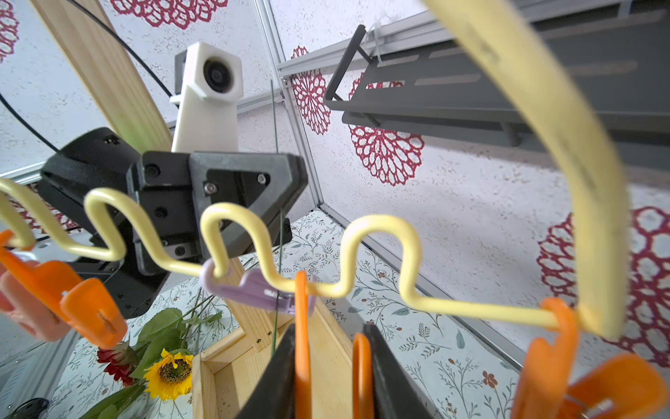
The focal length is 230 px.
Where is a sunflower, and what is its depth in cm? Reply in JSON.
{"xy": [168, 377], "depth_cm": 41.9}
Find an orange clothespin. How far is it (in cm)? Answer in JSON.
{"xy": [364, 396], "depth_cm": 7.3}
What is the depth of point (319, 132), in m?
0.677
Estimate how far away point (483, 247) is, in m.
0.362
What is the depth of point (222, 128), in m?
0.183
